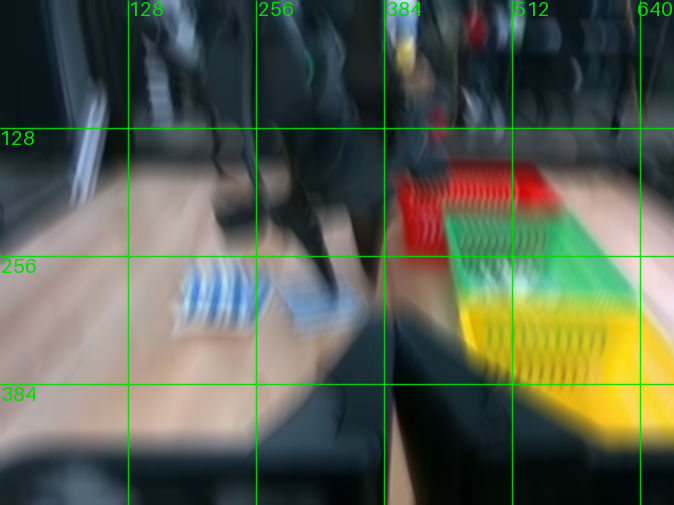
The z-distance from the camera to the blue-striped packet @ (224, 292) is 42.4 cm.
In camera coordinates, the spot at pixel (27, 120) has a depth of 365.2 cm.
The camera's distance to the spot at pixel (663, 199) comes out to 62.3 cm.
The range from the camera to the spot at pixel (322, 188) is 35.1 cm.
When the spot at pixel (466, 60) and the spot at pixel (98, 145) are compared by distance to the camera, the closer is the spot at pixel (98, 145).
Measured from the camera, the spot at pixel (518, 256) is 45.0 cm away.
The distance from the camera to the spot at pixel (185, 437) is 29.2 cm.
